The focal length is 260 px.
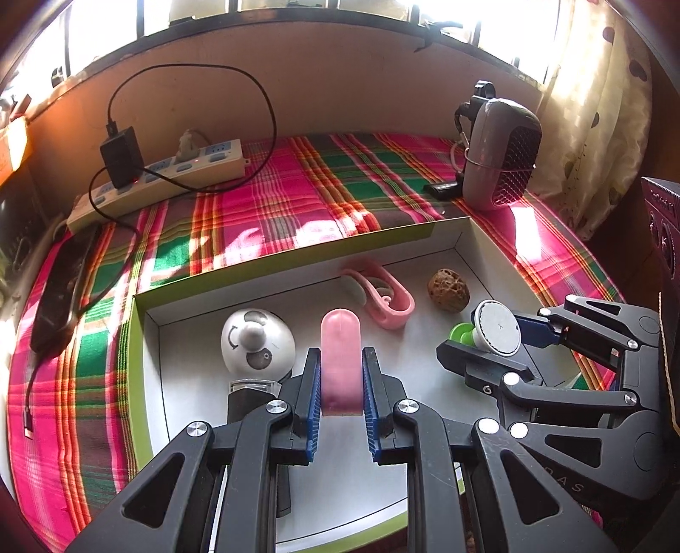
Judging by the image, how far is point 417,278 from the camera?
18.5 cm

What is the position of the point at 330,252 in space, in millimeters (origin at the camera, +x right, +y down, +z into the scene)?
(-6, -22, 157)

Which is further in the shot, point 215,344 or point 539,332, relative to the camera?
point 215,344

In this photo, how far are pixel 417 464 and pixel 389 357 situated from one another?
93mm

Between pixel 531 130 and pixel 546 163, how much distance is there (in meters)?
0.457

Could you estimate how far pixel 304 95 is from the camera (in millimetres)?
310

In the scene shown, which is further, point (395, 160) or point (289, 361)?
point (395, 160)

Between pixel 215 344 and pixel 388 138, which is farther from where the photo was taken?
pixel 388 138

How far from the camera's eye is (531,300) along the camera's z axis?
0.144 m

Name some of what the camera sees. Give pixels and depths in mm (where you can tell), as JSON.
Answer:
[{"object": "black charger", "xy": [122, 157]}, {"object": "white ball-shaped gadget", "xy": [257, 340], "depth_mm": 123}, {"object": "pink clip-like holder", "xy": [382, 298], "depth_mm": 152}, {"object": "pink clip", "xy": [341, 343], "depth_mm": 111}, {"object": "small grey heater", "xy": [501, 153], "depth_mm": 194}, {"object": "walnut", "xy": [449, 291], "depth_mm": 153}]

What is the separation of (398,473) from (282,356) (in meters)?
0.086

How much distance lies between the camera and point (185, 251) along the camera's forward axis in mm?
187

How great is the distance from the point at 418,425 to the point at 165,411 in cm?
13.2

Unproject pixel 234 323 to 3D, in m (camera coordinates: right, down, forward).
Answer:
(-0.055, 0.018, 0.127)

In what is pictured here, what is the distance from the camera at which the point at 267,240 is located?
7.86 inches

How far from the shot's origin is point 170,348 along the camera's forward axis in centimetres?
13.5

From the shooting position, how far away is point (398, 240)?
6.80 inches

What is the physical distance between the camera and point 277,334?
133 mm
